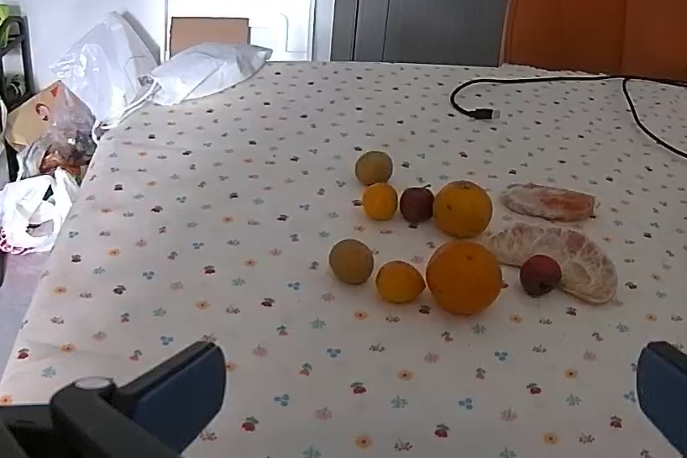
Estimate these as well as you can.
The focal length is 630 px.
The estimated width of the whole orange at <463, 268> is 4.1 cm.
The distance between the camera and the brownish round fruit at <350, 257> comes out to 36.5 cm.
